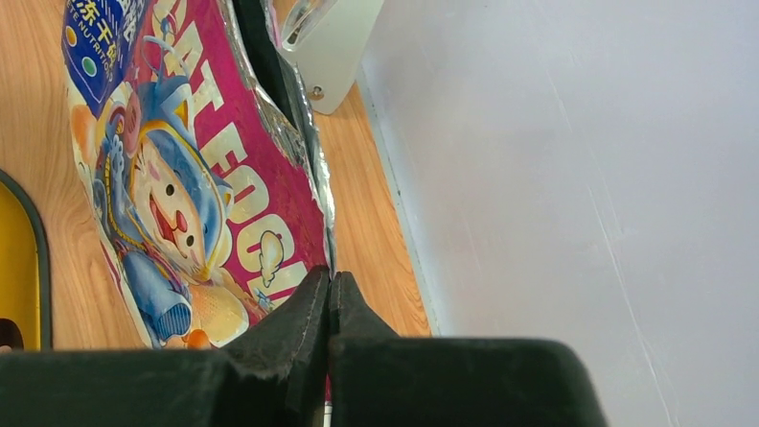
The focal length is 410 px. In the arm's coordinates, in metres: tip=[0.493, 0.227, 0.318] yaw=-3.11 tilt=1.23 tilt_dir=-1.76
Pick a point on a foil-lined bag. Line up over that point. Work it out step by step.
Foil-lined bag: at (198, 157)
Where the gripper would land: (184, 324)
Offset right in the image: about -0.044 m, ignoring height (the point only appears right of the landing spot because of the viewpoint)
Offset up in the image: about 0.050 m
Image right, in the arm's axes = (cos(yaw), sin(yaw)) = (cos(-3.11), sin(-3.11)) = (-1.000, -0.032)
Image up, in the arm's axes = (-sin(yaw), cos(yaw)) = (0.032, -1.000)
Move = offset right * image right + offset up * image up = -0.044 * (-1.000, -0.032) + 0.050 * (0.032, -1.000) = (0.046, -0.049) m
New position = tip + move = (0.493, 0.227) + (0.046, -0.049) = (0.539, 0.178) m
Distance to move = sqrt(0.046^2 + (-0.049)^2) = 0.067 m
Lined up before the move (within 0.02 m)? 0.067 >= 0.02, so no
